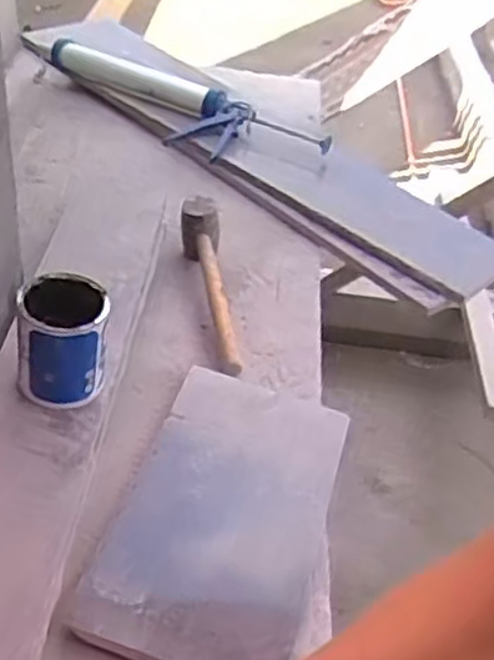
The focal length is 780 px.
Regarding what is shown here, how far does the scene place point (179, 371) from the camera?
110.3cm

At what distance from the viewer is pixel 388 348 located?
2.486 metres

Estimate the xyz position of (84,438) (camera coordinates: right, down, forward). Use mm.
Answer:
(-185, 123, 864)

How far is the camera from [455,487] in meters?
2.096

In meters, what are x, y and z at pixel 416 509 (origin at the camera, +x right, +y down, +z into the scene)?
(0.432, 0.465, 2.024)

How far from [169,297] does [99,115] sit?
0.697 metres

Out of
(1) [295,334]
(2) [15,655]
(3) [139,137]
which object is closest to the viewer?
(2) [15,655]

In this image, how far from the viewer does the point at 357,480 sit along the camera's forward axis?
203.7 centimetres

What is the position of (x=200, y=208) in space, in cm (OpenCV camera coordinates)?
(-7.8, -19.6, 126.3)

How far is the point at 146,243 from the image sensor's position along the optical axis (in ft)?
3.984

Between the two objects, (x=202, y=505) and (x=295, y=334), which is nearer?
(x=202, y=505)

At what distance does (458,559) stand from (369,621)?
60 mm

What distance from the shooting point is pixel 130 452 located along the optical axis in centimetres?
94.7

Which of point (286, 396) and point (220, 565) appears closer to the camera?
point (220, 565)

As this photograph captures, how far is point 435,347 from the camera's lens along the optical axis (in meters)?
2.462

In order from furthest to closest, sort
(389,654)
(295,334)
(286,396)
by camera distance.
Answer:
(295,334) > (286,396) > (389,654)

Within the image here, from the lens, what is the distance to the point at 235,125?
64.17 inches

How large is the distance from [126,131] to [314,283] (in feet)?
2.048

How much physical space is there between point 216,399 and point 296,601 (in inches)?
11.84

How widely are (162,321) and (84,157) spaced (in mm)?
527

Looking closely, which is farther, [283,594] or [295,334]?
[295,334]

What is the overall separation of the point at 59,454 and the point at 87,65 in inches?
46.13

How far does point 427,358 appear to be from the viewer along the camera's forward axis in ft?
8.118
